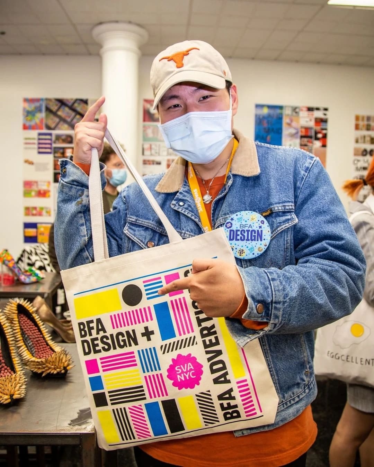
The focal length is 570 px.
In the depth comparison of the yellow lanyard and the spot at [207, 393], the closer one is the spot at [207, 393].
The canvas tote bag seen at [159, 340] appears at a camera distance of 1.14 m.
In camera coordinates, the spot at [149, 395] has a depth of 1.15 m.
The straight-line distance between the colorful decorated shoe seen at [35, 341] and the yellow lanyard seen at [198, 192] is 0.69 m.
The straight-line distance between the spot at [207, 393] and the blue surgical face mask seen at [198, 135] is 0.55 m.
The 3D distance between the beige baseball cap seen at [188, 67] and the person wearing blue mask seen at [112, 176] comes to 2.22 m.
